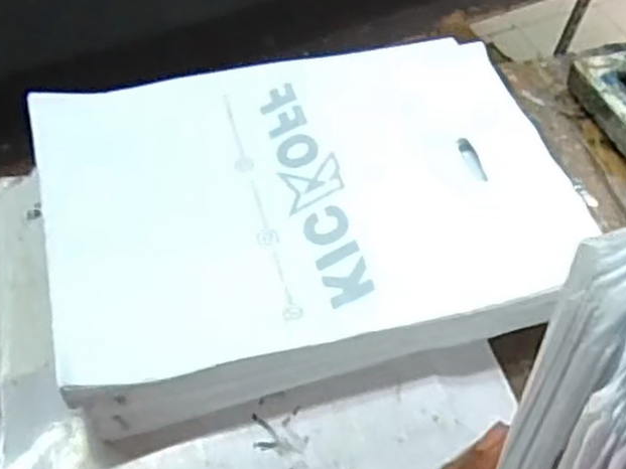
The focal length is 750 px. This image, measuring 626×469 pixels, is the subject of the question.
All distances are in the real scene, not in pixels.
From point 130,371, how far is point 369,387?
0.715 feet

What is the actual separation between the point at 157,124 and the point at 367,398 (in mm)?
367

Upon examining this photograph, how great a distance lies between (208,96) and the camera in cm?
84.3

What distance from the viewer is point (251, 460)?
66.2cm

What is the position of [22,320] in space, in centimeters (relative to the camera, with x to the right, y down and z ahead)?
(-28.6, 8.5, 73.6)

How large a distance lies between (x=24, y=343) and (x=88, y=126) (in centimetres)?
23.7

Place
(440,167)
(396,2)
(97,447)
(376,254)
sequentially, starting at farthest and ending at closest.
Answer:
(396,2) > (440,167) > (376,254) > (97,447)

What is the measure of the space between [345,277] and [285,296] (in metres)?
0.060

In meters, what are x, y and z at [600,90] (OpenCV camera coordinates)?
(0.346, -0.175, 0.916)

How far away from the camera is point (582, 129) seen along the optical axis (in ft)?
3.086

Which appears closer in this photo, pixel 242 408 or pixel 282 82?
pixel 242 408

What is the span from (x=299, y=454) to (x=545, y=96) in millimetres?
576

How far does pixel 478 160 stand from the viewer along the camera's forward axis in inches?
32.56

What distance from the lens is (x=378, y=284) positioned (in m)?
0.712

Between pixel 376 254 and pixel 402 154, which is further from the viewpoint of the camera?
pixel 402 154

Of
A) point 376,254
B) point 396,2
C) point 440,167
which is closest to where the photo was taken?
point 376,254

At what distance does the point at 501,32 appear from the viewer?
1677 millimetres

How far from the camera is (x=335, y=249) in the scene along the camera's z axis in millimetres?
737

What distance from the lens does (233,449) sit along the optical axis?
0.667 m

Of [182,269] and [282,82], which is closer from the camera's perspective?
[182,269]

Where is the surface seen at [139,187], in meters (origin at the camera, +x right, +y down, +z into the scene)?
(-0.174, -0.047, 0.747)

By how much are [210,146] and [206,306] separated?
19.9cm

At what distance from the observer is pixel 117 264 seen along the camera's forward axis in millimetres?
682
